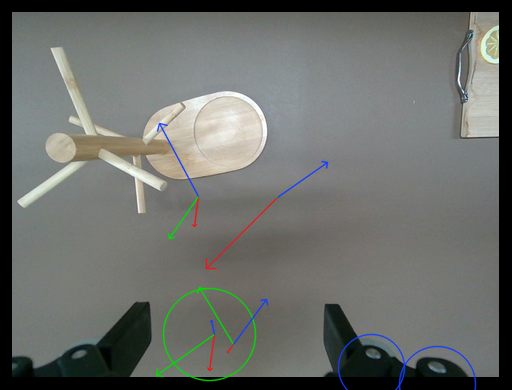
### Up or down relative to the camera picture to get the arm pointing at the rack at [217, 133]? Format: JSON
{"value": "up"}

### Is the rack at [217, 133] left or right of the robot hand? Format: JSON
{"value": "left"}

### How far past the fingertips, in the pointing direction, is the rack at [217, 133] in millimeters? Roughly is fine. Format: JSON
{"value_mm": 359}

